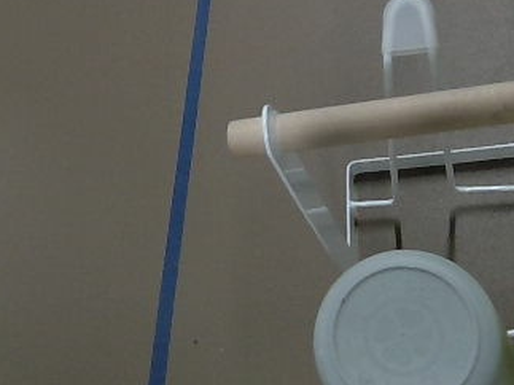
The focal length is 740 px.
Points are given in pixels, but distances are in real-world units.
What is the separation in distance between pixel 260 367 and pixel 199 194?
0.114m

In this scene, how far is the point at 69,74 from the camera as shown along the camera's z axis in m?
0.528

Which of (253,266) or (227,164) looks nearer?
(253,266)

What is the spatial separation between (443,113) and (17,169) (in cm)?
35.2

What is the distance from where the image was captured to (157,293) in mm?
435

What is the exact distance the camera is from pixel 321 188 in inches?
16.82

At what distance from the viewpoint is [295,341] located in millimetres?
397

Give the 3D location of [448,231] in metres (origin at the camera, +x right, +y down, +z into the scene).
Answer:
(0.102, 0.021, 0.391)

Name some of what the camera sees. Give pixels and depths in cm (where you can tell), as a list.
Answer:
- rack (306, 188)
- grey cup (417, 367): 21.5 cm

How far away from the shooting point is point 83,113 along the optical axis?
1.667 feet

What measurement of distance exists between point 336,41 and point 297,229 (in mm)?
130

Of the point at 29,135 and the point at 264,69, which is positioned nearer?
the point at 264,69

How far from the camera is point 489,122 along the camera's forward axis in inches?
9.00

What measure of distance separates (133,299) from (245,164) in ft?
0.343

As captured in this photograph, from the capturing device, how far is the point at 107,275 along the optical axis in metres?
0.449

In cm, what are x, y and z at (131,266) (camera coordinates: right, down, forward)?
(-7.5, 4.4, 44.7)

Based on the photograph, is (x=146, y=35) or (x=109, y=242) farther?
(x=146, y=35)

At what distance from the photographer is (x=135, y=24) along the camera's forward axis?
20.78 inches
